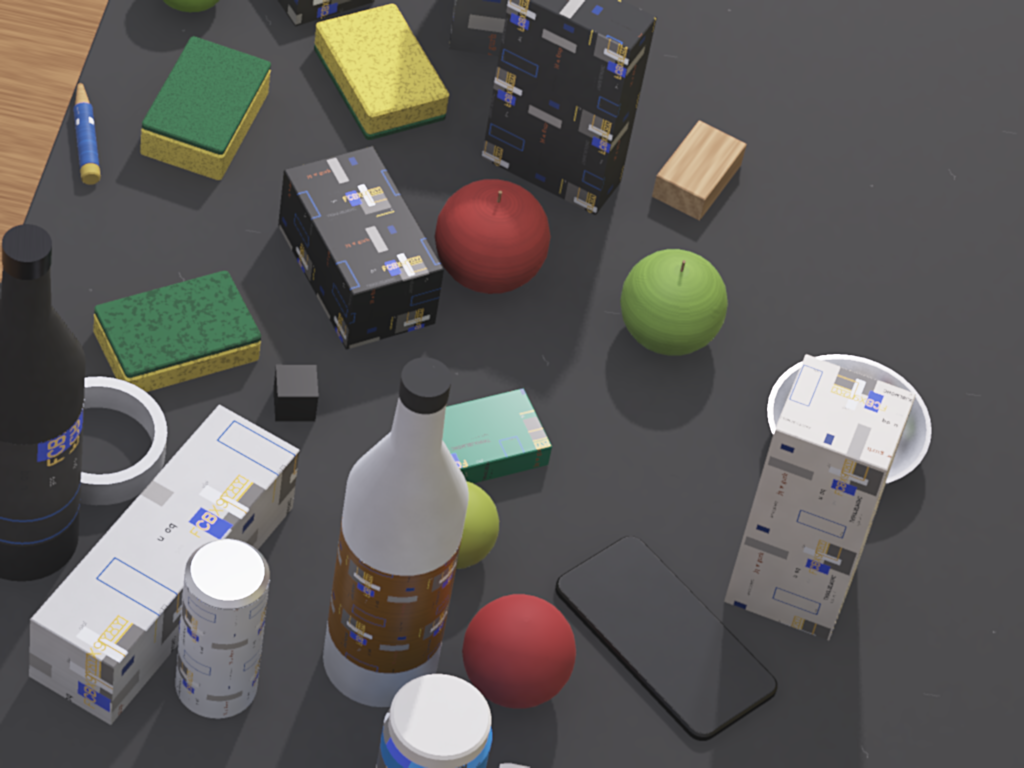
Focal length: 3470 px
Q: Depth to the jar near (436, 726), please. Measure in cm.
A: 214 centimeters
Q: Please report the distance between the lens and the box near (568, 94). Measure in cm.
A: 249 centimeters
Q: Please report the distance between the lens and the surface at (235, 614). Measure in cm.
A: 215 centimeters
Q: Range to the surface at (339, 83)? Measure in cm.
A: 260 centimeters
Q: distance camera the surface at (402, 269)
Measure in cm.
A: 243 centimeters
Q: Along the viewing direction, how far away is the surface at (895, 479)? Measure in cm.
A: 241 centimeters
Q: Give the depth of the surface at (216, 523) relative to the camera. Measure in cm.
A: 227 centimeters
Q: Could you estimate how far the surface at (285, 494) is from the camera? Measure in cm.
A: 233 centimeters
